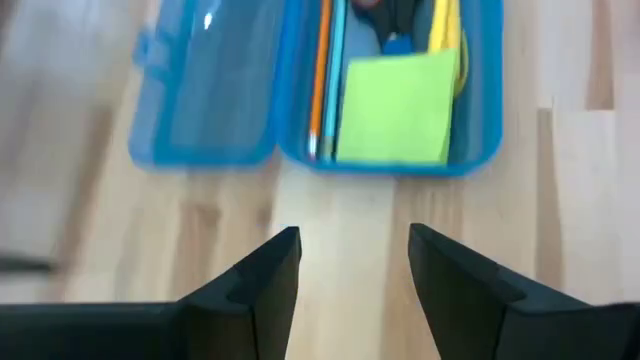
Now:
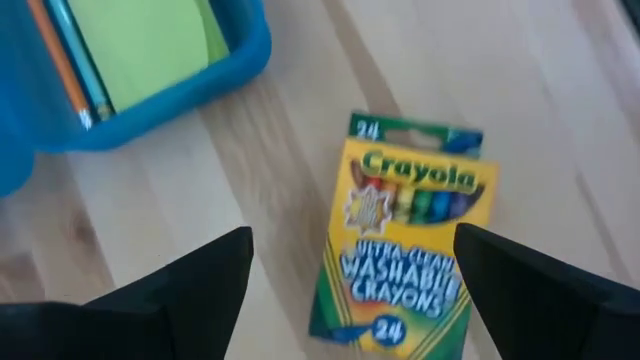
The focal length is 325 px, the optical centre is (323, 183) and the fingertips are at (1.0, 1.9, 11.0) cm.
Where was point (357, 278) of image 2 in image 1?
out of view
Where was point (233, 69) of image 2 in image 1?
[441, 172]
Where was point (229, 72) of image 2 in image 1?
[437, 172]
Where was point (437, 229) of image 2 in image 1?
out of view
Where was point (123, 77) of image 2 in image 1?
[357, 132]
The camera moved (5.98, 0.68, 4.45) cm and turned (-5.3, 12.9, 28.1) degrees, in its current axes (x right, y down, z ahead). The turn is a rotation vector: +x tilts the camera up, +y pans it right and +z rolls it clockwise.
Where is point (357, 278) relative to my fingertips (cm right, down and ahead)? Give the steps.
In image 1: out of view, so can't triangulate
Estimated depth ≈ 14.2 cm
Right of the camera = (x − centre x) × depth / focal length = (357 − 323) × 14.2 / 325 = 1.5 cm
Down from the camera = (y − centre y) × depth / focal length = (278 − 183) × 14.2 / 325 = 4.2 cm
From the fingertips = (right, down, depth) − fingertips = (1.5, 4.2, 14.2) − (1.0, 1.9, 11.0) = (0.5, 2.3, 3.2) cm
Would closing now pinch that exact spot? no
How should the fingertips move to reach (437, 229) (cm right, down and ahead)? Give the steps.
In image 1: out of view, so can't triangulate
Estimated depth ≈ 13.9 cm
Right of the camera = (x − centre x) × depth / focal length = (437 − 323) × 13.9 / 325 = 4.9 cm
Down from the camera = (y − centre y) × depth / focal length = (229 − 183) × 13.9 / 325 = 2.0 cm
From the fingertips = (right, down, depth) − fingertips = (4.9, 2.0, 13.9) − (1.0, 1.9, 11.0) = (3.9, 0.1, 2.9) cm
Would closing now pinch that exact spot? no
